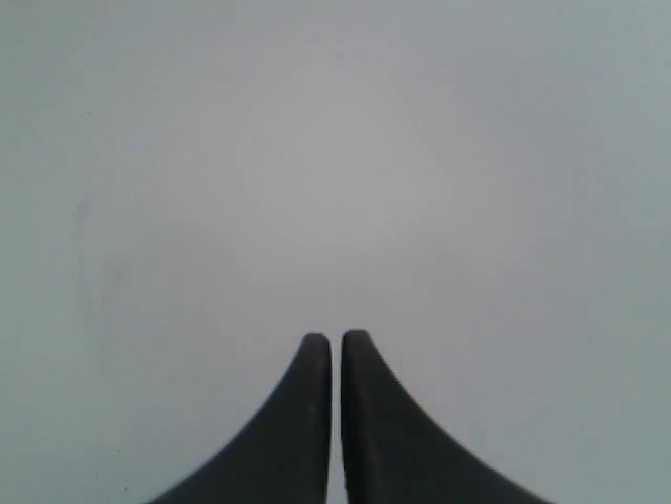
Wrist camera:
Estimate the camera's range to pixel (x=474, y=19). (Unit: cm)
roughly 33.3 cm
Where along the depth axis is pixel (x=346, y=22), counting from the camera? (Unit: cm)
roughly 33.3 cm
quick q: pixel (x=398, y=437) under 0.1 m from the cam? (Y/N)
Y
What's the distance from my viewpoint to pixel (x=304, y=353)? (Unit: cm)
roughly 10.2 cm
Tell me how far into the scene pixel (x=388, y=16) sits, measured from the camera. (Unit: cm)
roughly 33.5 cm
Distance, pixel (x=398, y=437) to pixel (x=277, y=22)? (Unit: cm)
roughly 31.0 cm
